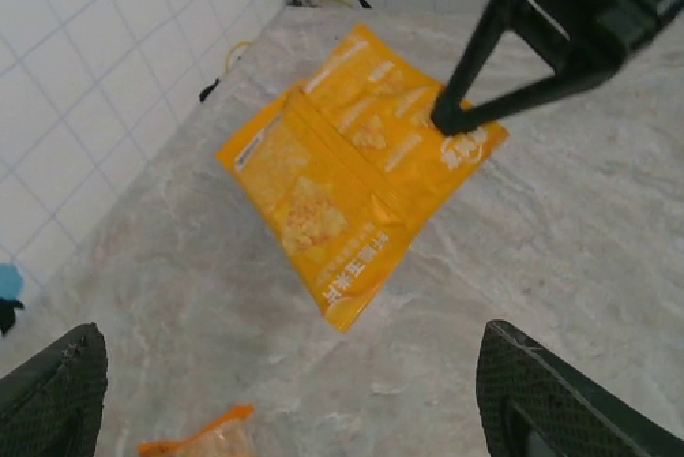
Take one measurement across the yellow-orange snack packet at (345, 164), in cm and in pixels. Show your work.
Actual size ≈ 12.4 cm
Edges: (281, 243), (421, 72)
Size in the image = √((421 − 281)² + (243 − 72)²) = 221 px
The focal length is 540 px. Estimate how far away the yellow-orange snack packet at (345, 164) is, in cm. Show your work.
Depth = focal length × actual size / size in the image = 540 × 12.4 / 221 = 30.3 cm
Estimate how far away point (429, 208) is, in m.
0.273
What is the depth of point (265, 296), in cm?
48.8
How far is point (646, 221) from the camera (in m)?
0.428
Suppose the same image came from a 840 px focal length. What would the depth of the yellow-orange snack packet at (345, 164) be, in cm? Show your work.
Depth = focal length × actual size / size in the image = 840 × 12.4 / 221 = 47.1 cm
